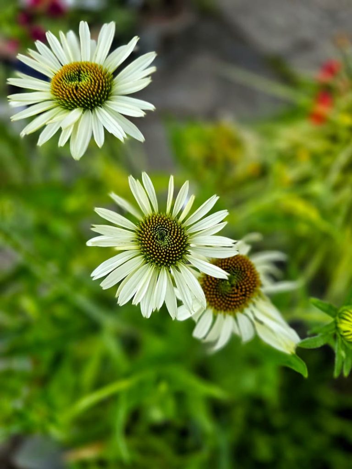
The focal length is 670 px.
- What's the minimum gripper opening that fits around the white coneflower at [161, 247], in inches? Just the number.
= 3.0
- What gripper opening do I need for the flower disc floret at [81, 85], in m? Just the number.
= 0.034
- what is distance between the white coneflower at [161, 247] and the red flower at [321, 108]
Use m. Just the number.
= 0.478
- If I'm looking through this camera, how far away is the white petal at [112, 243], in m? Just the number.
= 0.346
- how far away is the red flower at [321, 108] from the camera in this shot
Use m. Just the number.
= 0.768
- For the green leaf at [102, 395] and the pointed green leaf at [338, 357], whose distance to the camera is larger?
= green leaf
